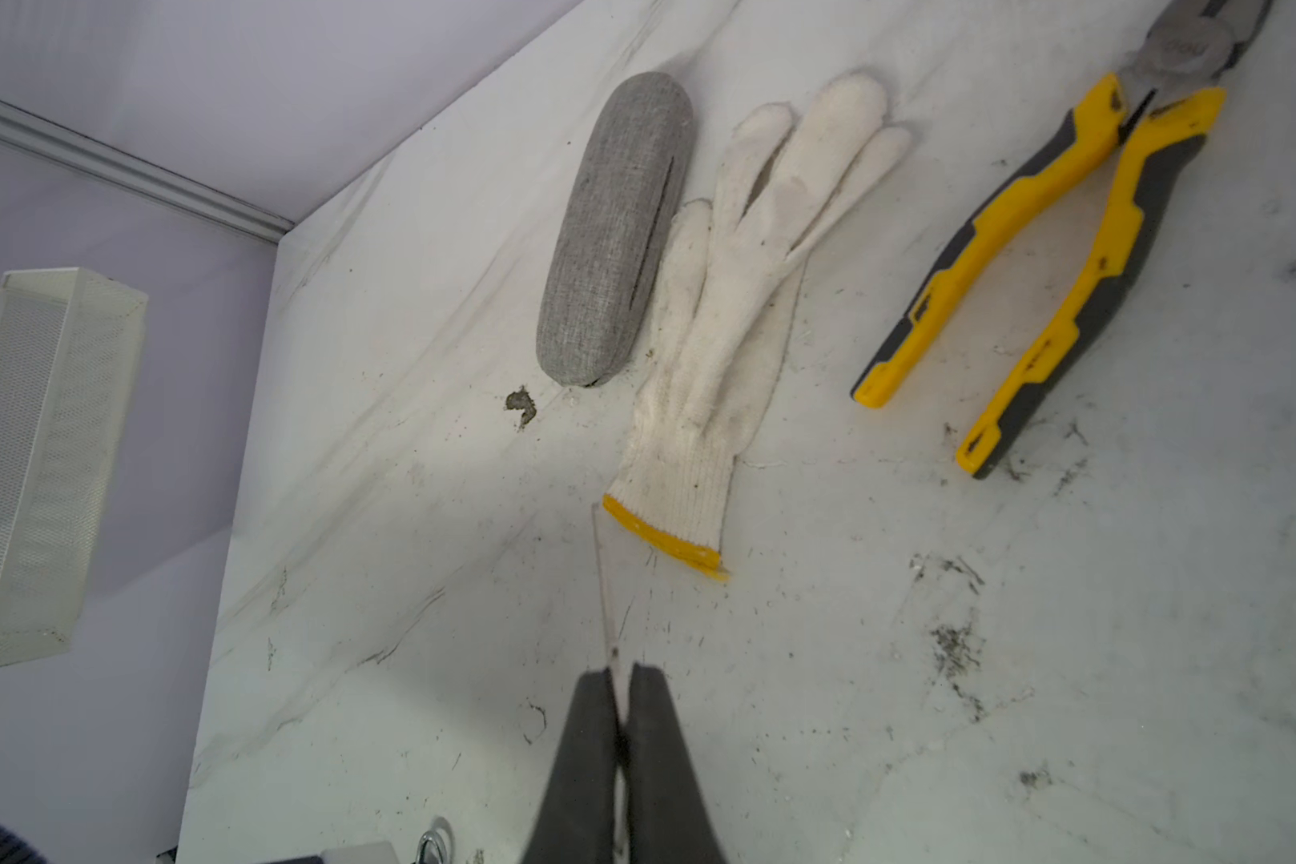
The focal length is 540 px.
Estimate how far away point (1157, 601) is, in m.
0.155
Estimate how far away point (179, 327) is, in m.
0.672
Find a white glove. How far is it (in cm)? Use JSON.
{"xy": [738, 299], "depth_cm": 23.1}
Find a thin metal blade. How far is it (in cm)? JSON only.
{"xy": [605, 590], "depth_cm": 27.4}
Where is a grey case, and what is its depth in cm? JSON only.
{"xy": [613, 223], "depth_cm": 27.0}
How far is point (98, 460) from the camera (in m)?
0.508
